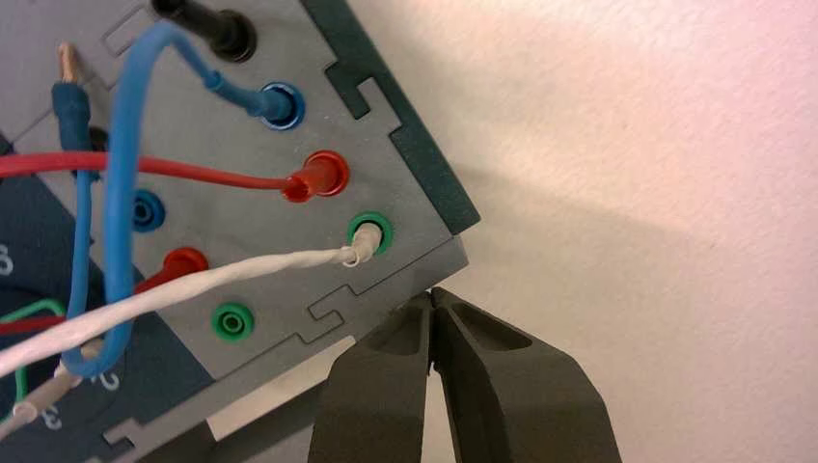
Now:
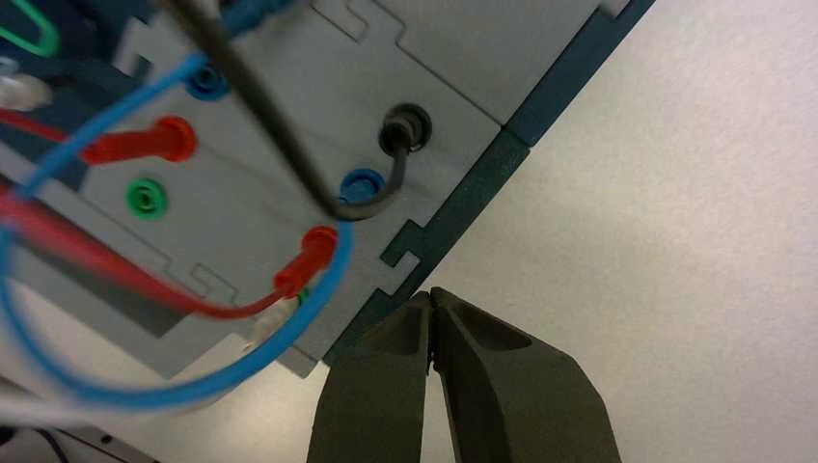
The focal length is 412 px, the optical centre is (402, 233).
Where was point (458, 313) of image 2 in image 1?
on the gripper
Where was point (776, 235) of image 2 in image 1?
[483, 276]
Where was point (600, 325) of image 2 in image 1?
hidden
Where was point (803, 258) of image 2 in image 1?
[510, 290]
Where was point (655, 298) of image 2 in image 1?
hidden
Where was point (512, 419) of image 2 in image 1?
on the gripper
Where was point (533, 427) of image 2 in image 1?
on the gripper
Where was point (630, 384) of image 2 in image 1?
hidden
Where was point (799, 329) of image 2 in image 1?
hidden
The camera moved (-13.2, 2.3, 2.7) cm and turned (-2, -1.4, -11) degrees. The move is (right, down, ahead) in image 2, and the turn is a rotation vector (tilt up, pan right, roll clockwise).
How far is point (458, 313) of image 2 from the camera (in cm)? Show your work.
Same point in image 1: it moves with the camera, so can't triangulate
Estimated depth ≈ 11.1 cm
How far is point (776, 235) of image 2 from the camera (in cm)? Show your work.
Same point in image 1: (483, 276)
Lens distortion: small
Corrected for the turn = (483, 276) rotated by (2, 1.4, 11) degrees = (485, 277)
Shift in x = 485 − 776 = -291 px
Pixels from centre = 485 − 402 = 83 px
Depth = (focal length × move right − pixels from centre × move ahead) ÷ shift = (412 × (-13.2) − 83 × 2.7) ÷ (-291) = (-5438.4 − 224.1) ÷ (-291) = -5662.5 ÷ (-291) = 19.5 cm
